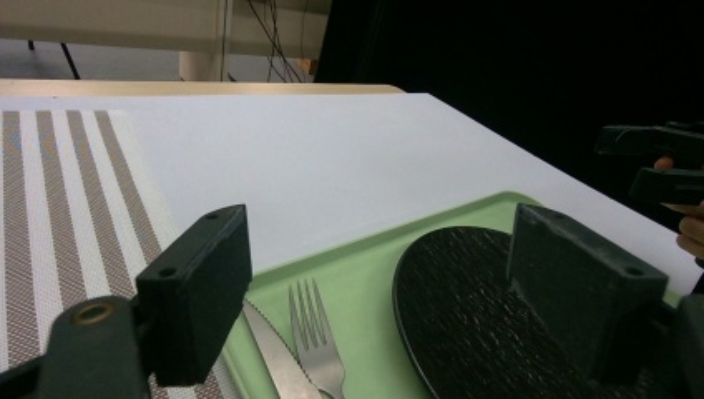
Checking: how far is the spot at pixel <326, 64> from my camera right now (inches)? Tell me briefly.
Answer:
Looks like 59.7 inches.
Could you figure out which of the spot at pixel <366, 276> and the spot at pixel <445, 167> is farther away? Tell me briefly.
Answer:
The spot at pixel <445, 167>, it's more distant.
Let me know the depth of the spot at pixel <485, 218>. (Unit: inches) Tell me briefly.
Answer:
The depth is 15.3 inches.
